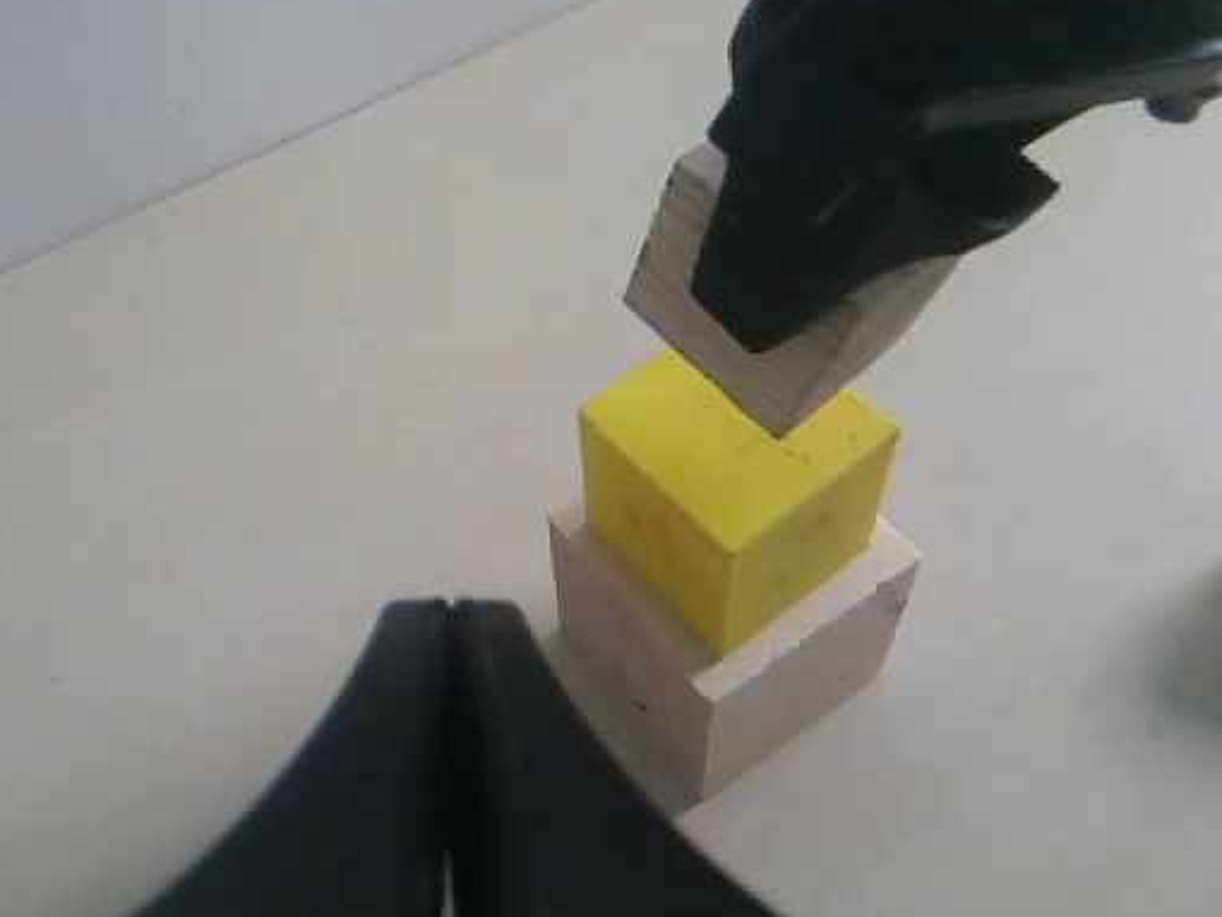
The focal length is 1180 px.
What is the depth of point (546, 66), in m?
0.641
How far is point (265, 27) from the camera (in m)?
0.575
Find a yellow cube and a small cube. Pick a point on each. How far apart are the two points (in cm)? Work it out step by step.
Yellow cube: pixel (733, 517), depth ≈ 29.6 cm
Small cube: pixel (719, 714), depth ≈ 33.6 cm
Gap across the image ≈ 6.1 cm
Depth gap = 33.6 - 29.6 = 4.0 cm
Total distance = √(gap across the image² + depth gap²) = √(6.1² + 4.0²) = 7.3 cm
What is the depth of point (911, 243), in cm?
19.7
